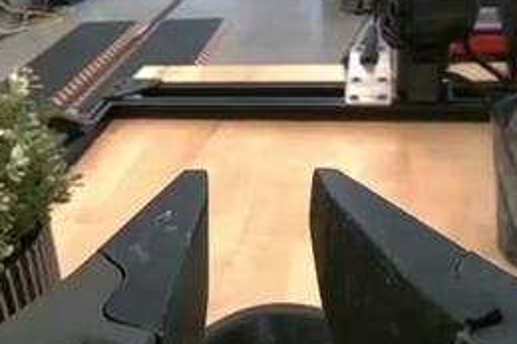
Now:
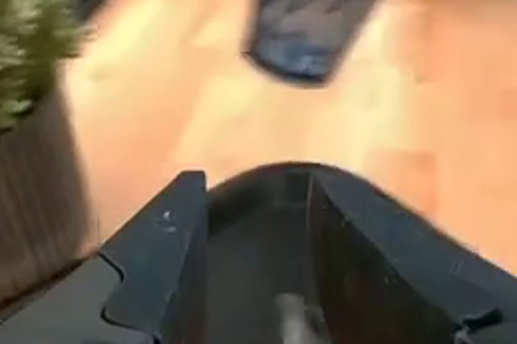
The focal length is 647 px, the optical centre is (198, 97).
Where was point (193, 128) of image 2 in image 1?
hidden
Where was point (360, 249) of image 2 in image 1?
on the gripper
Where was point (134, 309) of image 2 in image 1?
on the gripper
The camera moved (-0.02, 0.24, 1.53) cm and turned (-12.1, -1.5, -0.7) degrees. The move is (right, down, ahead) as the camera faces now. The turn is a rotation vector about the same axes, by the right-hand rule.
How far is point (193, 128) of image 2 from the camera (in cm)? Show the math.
In image 1: hidden, so can't triangulate
Depth by eye ≈ 51.0 cm
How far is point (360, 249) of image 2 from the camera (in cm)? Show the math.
In image 1: it moves with the camera, so can't triangulate
Depth by eye ≈ 7.8 cm
